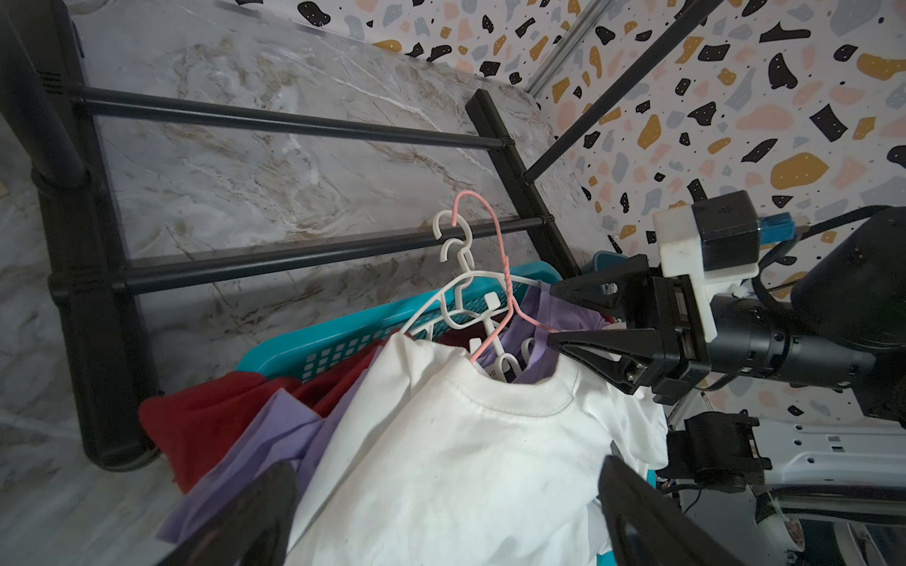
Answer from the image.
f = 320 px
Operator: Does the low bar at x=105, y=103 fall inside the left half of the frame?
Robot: yes
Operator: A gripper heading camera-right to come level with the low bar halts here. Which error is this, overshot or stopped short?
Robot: overshot
